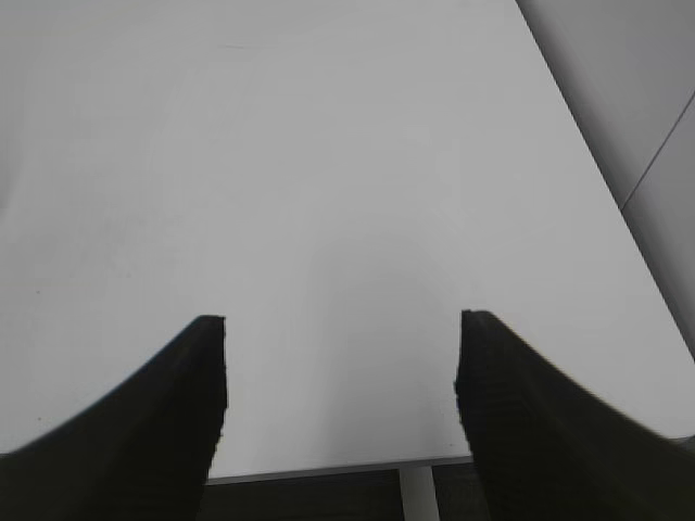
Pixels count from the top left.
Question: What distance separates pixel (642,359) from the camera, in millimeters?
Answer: That's 373mm.

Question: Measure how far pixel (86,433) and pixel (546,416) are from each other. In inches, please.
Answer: About 2.6in apart.

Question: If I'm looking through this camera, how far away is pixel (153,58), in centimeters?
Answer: That's 56.1cm.

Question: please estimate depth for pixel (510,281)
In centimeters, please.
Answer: About 40.8cm.

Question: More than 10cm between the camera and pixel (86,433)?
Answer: no

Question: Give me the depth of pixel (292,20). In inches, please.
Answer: The depth is 23.9in.

